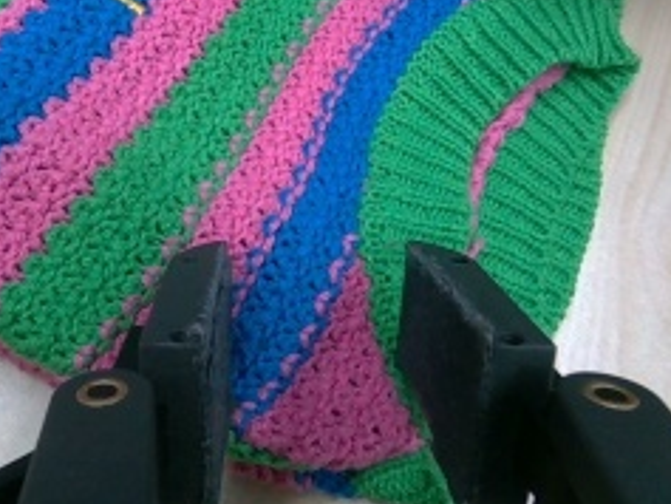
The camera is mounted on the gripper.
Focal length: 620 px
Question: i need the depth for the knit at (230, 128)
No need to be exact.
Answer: I'd estimate 11 centimeters.

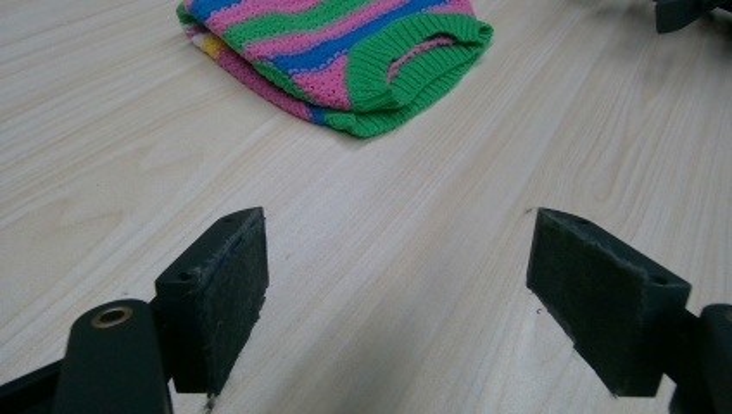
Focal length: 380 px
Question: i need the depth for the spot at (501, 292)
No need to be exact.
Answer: I'd estimate 16 centimeters.

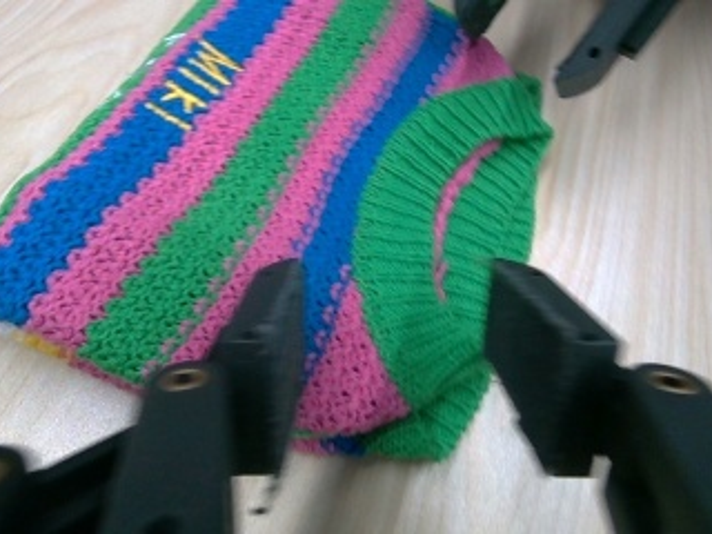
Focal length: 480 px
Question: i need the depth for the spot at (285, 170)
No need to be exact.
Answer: I'd estimate 14 centimeters.

